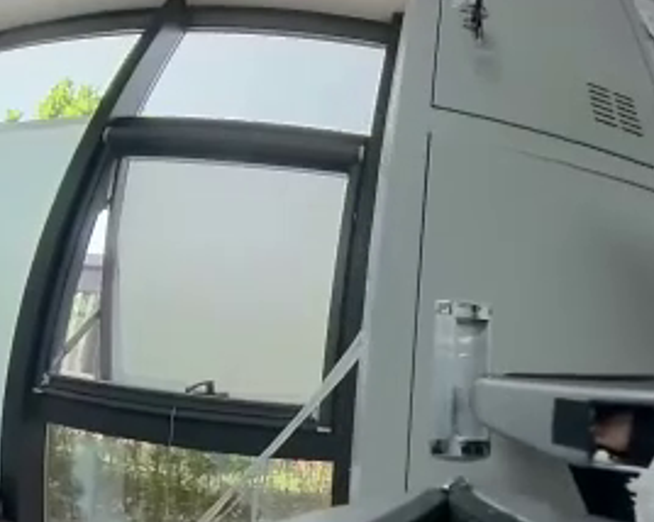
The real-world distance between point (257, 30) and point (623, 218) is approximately 164.5cm.
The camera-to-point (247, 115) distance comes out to 135.8cm.
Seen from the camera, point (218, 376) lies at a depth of 111.1cm.
